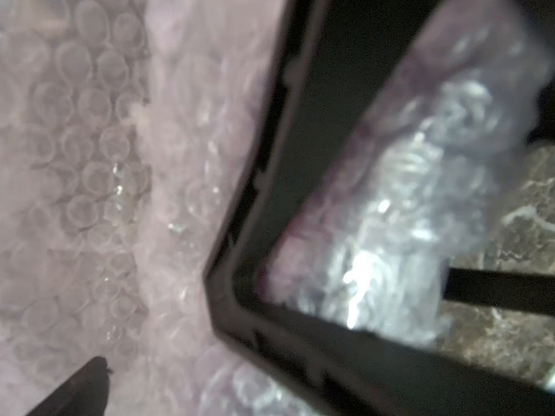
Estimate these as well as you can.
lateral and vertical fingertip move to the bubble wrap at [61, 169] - 62 millimetres to the left, 61 millimetres up
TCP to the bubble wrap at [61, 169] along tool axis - 31 millimetres
